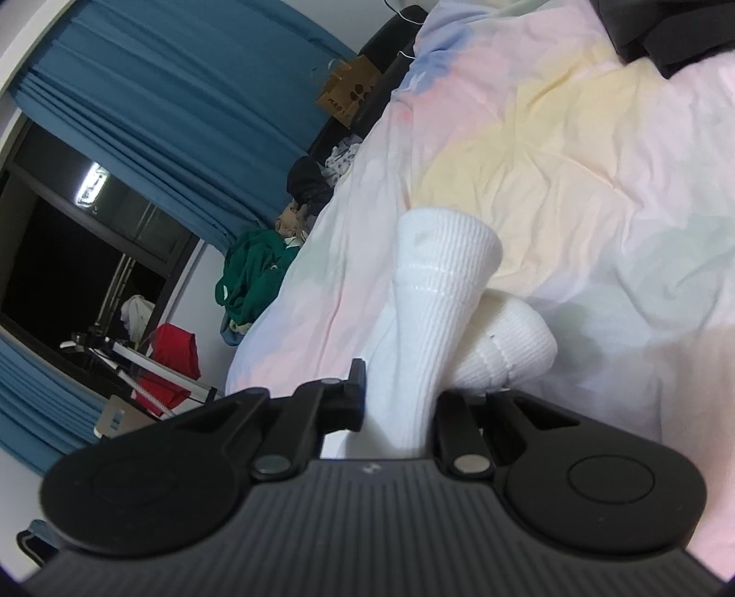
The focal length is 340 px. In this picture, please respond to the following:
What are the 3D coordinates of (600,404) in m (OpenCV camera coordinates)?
(0.132, 0.067, 0.161)

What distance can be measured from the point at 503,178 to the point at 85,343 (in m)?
1.280

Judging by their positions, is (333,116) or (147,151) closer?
(147,151)

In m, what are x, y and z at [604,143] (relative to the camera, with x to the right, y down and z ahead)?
(0.200, -0.127, 0.230)

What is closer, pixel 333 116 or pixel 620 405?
pixel 620 405

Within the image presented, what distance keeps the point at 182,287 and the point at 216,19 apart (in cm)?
152.4

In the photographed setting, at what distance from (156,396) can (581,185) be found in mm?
1532

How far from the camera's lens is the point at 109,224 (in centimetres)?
146.6

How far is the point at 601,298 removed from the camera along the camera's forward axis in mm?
191

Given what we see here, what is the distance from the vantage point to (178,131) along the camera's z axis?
1.388 m

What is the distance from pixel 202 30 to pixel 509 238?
6.578ft

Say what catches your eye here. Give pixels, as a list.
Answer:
- white ribbed cuff (437, 294)

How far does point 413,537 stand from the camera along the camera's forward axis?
0.043 m

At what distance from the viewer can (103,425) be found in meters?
0.850

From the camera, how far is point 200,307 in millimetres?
1625

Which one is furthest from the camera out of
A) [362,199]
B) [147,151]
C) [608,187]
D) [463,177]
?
[147,151]

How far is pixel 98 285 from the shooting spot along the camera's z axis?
1532 millimetres

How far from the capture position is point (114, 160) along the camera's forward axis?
1224 millimetres
